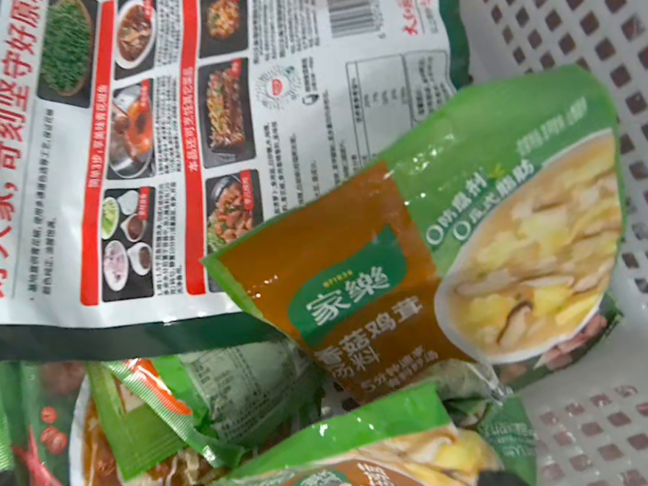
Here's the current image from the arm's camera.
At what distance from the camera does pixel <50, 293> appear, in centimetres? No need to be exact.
18 centimetres
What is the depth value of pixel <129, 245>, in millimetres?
190 millimetres
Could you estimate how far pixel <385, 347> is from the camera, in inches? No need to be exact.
8 inches
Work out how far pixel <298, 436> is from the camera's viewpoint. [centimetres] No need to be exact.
14 centimetres
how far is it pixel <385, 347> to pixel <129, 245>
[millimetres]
107 millimetres
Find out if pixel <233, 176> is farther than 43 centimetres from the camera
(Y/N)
N
